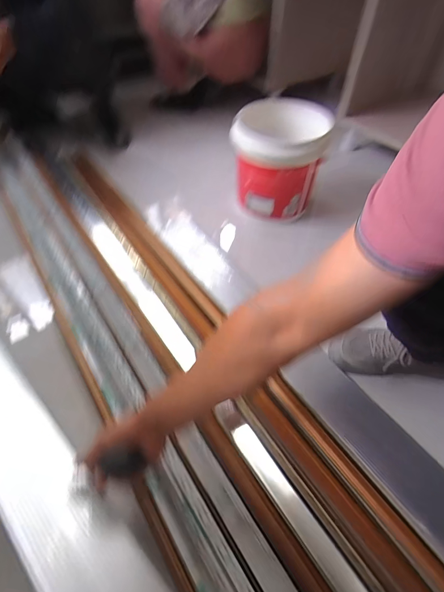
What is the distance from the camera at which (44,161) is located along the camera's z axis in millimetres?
1075

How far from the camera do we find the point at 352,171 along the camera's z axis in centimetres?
97.1

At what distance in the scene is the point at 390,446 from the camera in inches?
23.46

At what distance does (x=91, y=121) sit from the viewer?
1.319m

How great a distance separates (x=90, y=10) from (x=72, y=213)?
2.578 ft

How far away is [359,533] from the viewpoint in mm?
511

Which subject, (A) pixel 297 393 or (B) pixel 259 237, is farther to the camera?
(B) pixel 259 237

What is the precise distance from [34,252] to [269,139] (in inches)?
26.74

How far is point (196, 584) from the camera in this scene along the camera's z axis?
45.5 centimetres

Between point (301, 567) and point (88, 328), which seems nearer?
point (301, 567)

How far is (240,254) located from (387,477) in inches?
29.26

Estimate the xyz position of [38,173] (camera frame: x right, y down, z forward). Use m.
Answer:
(-0.588, -0.392, 1.030)

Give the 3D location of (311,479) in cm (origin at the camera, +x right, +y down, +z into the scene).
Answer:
(15.4, 31.6, 55.6)

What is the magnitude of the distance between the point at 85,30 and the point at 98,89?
179 mm

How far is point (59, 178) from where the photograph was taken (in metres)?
1.073

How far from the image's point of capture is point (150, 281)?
78.9cm

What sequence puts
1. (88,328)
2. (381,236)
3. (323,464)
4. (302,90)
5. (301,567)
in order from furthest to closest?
1. (302,90)
2. (88,328)
3. (323,464)
4. (301,567)
5. (381,236)

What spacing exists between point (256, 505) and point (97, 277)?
569 millimetres

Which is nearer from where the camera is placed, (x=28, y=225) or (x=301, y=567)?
(x=301, y=567)

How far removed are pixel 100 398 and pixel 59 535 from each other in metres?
0.233

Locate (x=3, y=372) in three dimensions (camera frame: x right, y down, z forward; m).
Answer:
(-0.411, 0.143, 0.607)

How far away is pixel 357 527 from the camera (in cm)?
51.7

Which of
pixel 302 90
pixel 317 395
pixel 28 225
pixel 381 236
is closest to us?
pixel 381 236
